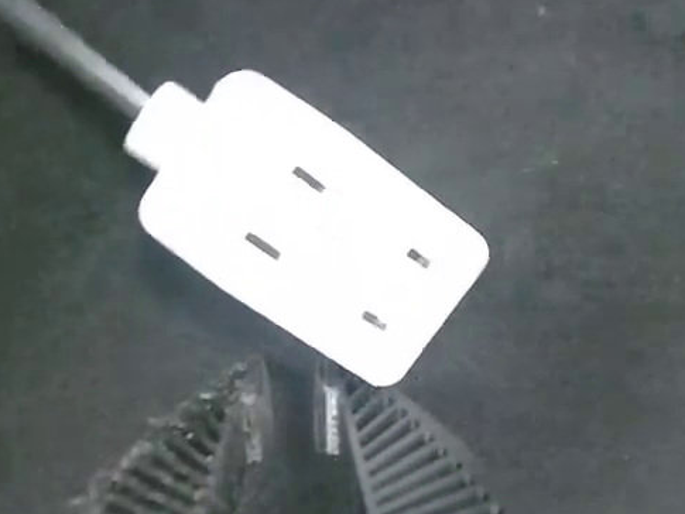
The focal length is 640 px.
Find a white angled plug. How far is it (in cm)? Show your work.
Location: (267, 196)
Edge pixels: (145, 107), (441, 324)
Apparent size = sqrt((441 - 145)^2 + (324 - 107)^2) = 367 px
True size ≈ 5.9 cm
Distance from the camera = focal length * true size / apparent size = 640 * 5.9 / 367 = 10.3 cm
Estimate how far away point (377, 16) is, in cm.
10.9
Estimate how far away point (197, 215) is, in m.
0.099
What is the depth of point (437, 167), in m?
0.117
